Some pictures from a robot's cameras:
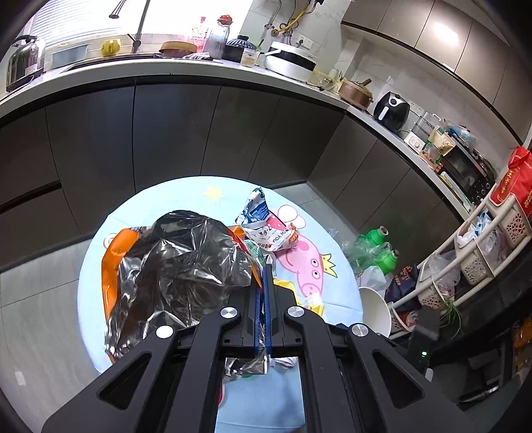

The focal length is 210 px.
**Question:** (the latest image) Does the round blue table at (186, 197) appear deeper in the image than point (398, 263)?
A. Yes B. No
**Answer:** B.

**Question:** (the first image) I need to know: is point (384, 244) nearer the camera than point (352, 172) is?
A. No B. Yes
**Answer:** B.

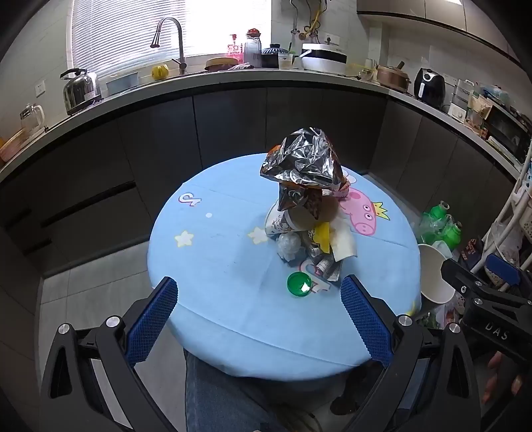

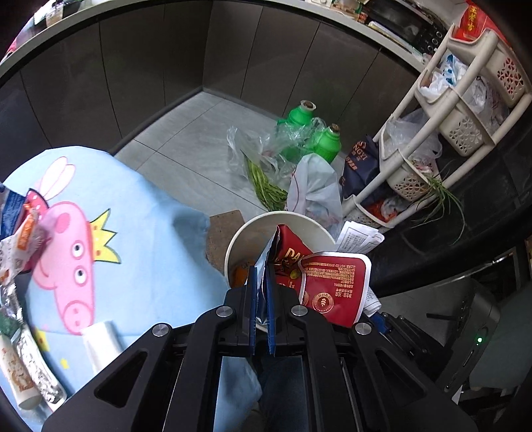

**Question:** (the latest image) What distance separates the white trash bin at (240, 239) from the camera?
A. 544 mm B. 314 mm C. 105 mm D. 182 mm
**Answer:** B.

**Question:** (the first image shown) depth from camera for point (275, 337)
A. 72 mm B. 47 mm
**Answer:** A.

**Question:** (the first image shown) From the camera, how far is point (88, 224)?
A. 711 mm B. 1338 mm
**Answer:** A.

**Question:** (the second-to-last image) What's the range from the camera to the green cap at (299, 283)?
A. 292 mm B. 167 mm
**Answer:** A.

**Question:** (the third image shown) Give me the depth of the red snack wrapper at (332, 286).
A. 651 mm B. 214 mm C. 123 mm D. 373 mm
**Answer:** C.

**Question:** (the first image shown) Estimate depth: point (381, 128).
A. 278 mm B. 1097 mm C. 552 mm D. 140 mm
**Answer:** B.

